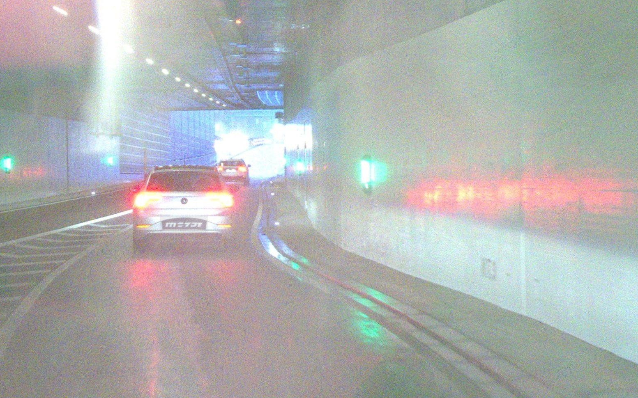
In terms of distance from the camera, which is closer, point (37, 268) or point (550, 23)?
point (550, 23)

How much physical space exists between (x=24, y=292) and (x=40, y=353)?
5575mm

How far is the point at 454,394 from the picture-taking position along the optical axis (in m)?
9.37

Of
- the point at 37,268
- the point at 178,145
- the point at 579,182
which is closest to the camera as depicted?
the point at 579,182

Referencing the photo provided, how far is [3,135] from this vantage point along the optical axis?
143 feet

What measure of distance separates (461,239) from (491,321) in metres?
2.64

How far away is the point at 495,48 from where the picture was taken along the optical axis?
14274 mm

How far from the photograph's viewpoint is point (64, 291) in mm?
16466

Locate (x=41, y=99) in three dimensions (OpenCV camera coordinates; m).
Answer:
(-9.74, -3.45, 49.42)

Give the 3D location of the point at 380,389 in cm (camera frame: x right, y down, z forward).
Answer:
(42, 130, 966)

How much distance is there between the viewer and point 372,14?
2092 cm

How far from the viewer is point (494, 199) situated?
14.5m

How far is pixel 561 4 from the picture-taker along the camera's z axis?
39.4 feet

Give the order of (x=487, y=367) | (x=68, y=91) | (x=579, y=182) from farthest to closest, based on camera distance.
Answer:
1. (x=68, y=91)
2. (x=579, y=182)
3. (x=487, y=367)

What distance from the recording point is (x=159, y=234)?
22.1 m

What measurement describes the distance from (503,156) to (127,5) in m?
19.1

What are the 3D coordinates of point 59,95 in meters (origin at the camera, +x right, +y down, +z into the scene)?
(-9.74, -3.85, 52.92)

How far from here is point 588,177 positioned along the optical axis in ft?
37.1

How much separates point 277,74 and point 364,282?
4293cm

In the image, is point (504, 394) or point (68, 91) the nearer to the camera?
point (504, 394)

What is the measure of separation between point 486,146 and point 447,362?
4141mm

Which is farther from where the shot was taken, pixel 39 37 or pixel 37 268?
pixel 39 37

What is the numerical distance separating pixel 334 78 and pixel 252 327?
14434 millimetres
